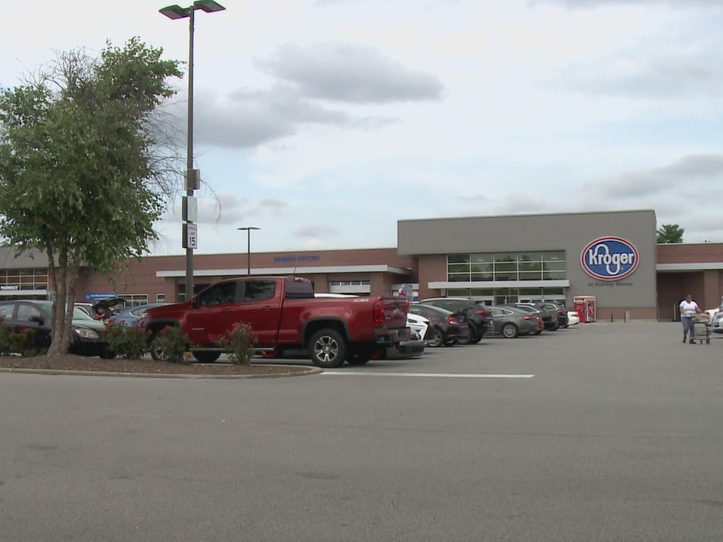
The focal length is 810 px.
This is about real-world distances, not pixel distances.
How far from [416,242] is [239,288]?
47143 mm

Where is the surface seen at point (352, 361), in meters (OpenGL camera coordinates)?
(-0.20, -1.99, -17.77)

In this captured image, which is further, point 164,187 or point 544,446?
point 164,187

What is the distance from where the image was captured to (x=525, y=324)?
105 ft

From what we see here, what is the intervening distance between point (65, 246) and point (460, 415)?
10.3m

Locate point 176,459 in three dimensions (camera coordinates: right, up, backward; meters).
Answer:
(-1.66, -1.69, -7.17)

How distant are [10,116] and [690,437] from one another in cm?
1394

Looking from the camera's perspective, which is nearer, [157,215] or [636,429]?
[636,429]

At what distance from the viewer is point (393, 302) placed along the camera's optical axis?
16617 millimetres

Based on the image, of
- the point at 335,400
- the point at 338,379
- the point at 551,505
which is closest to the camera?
the point at 551,505

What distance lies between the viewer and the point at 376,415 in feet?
31.9

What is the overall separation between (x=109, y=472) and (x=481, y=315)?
2076 cm

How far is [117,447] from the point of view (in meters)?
7.71

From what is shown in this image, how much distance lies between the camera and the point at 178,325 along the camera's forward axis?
17.1 m

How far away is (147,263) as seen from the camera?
68170 millimetres

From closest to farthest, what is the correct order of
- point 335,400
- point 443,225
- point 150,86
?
point 335,400 → point 150,86 → point 443,225

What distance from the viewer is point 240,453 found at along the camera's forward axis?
743 centimetres

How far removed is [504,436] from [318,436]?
190cm

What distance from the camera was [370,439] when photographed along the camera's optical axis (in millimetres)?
8185

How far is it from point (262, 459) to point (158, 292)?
62731 mm

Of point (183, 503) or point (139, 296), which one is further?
point (139, 296)

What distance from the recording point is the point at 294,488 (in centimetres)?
619

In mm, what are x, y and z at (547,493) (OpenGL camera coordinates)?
(1377, -1649, -6003)
